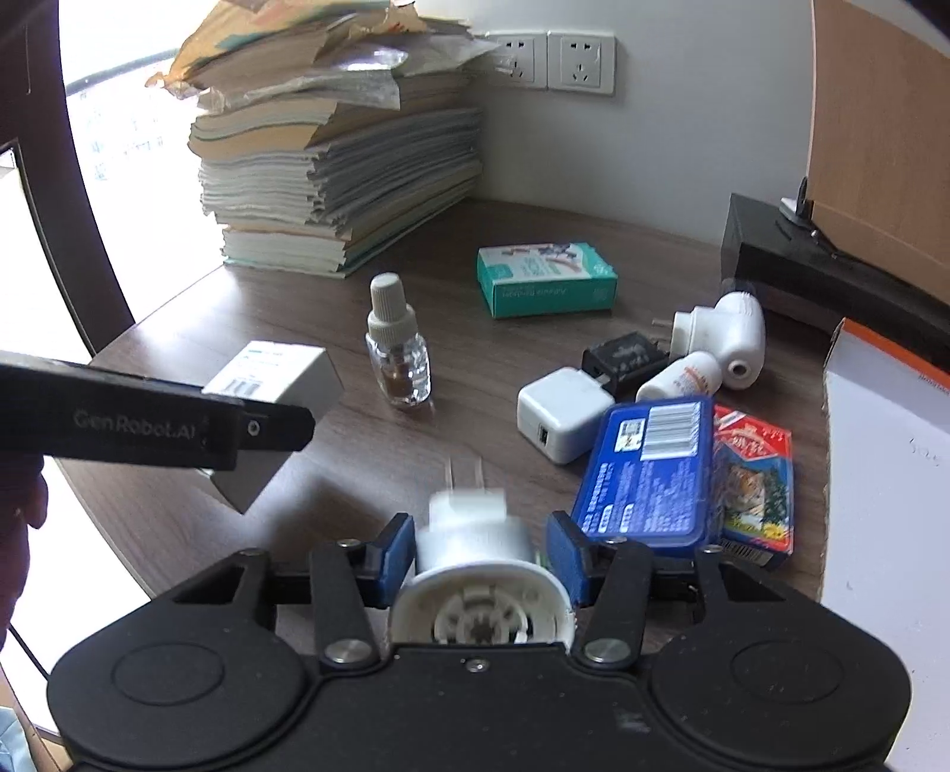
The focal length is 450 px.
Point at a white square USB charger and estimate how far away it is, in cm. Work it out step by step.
Position in the image: (562, 408)
Edge pixels: (532, 443), (596, 379)
Span in pixels = sqrt((596 - 532)^2 + (443 - 379)^2) = 91 px
Physical span ≈ 4.9 cm
Depth = focal length * physical span / span in pixels = 450 * 4.9 / 91 = 24.2 cm
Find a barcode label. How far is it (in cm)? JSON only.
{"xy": [671, 435], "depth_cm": 18.2}
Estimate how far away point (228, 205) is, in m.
0.391
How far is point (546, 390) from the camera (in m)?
0.233
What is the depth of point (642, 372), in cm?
26.1
